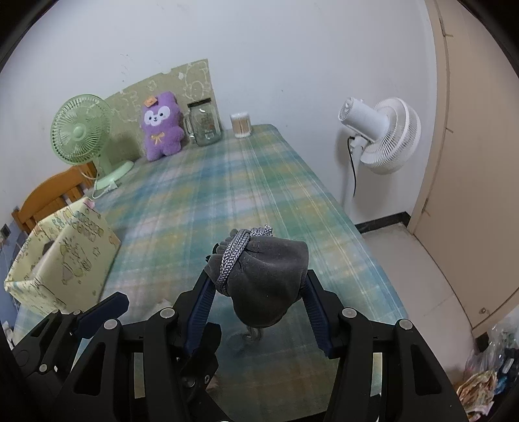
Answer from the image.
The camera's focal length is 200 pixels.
Would shifting the white floor fan to the left, in the camera's view, reduce its clearance from the grey pouch? yes
Which way in the image would the grey pouch need to slide to cover the white floor fan, left or right? right
Adding atmospheric haze in post, where far objects fade toward gray, which of the white floor fan or the grey pouch would keep more of its original color? the grey pouch
Suppose you tipped the photo onto its side so its top edge faced right. Which of the white floor fan or the grey pouch would sit nearer the left edge? the grey pouch
Adding atmospheric haze in post, where far objects fade toward gray, which of the grey pouch or the white floor fan would keep more of its original color? the grey pouch
